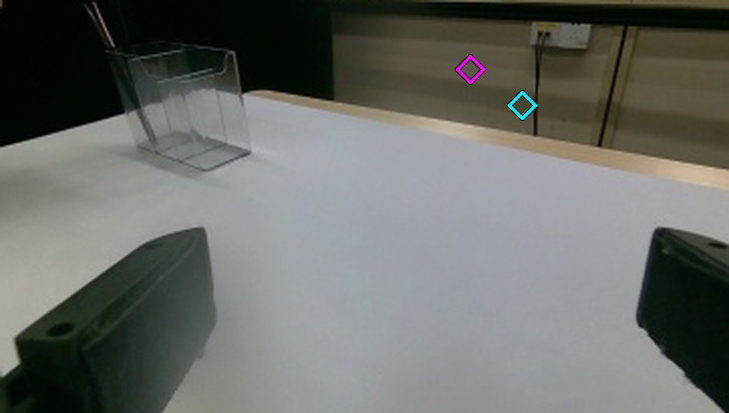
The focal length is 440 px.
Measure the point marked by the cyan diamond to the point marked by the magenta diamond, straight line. 22.5 centimetres
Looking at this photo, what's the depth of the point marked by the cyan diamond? 148.6 centimetres
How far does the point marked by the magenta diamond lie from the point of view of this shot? 153.8 centimetres
